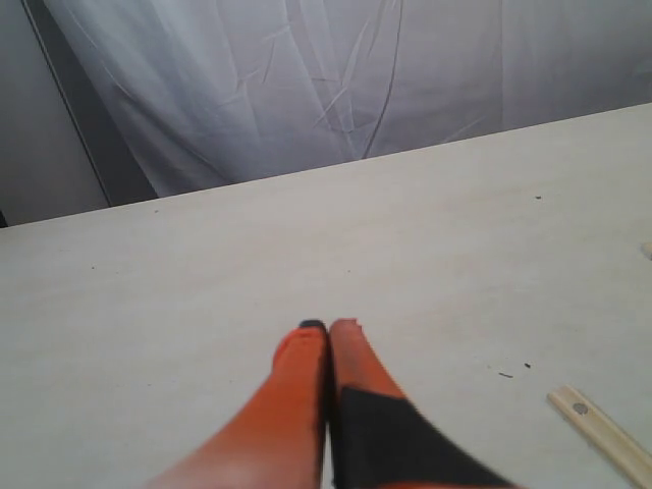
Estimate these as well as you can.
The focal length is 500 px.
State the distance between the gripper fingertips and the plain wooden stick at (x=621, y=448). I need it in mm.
248mm
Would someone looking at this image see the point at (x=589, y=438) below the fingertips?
yes
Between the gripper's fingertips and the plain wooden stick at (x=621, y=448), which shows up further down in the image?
the plain wooden stick at (x=621, y=448)
